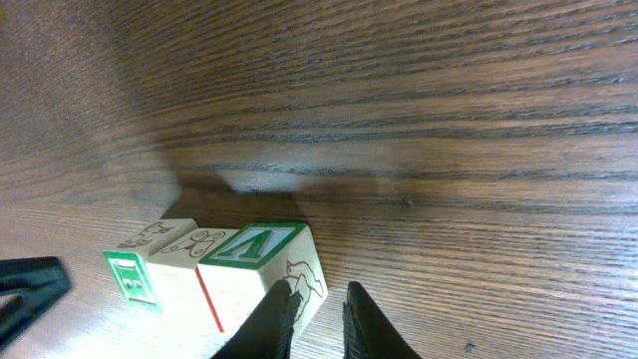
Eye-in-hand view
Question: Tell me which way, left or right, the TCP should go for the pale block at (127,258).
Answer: Left.

